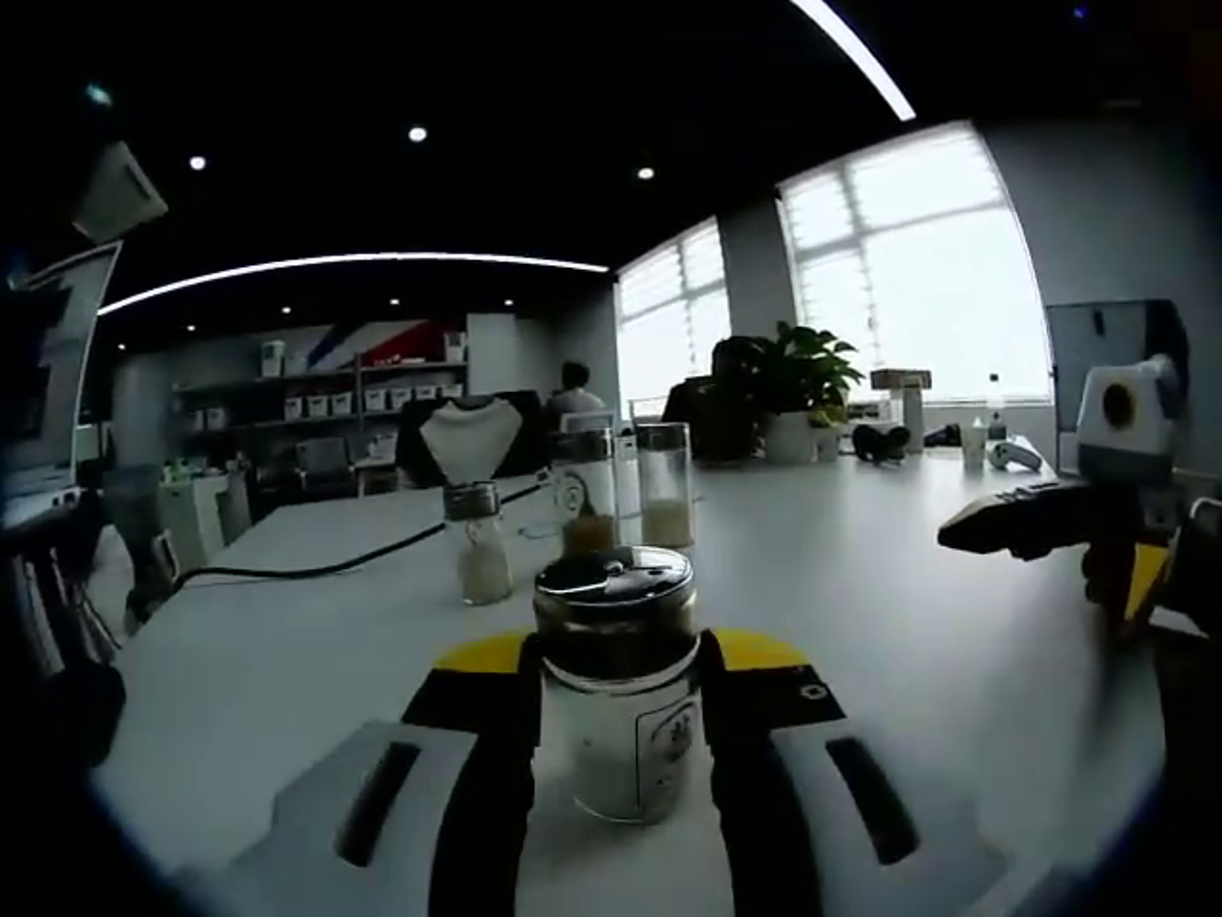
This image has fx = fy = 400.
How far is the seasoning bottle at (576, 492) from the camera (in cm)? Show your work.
True size ≈ 5.0 cm
Opposite edges: (555, 494), (616, 491)
Apparent size = √((616 − 555)² + (494 − 491)²) = 61 px
Depth = focal length × true size / apparent size = 400 × 5.0 / 61 = 32.8 cm
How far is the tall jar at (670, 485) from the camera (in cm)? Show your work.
True size ≈ 5.1 cm
Opposite edges: (641, 487), (692, 484)
Apparent size = √((692 − 641)² + (487 − 484)²) = 51 px
Depth = focal length × true size / apparent size = 400 × 5.1 / 51 = 40.0 cm
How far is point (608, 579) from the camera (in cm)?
9.6
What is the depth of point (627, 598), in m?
0.085
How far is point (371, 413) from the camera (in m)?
3.985
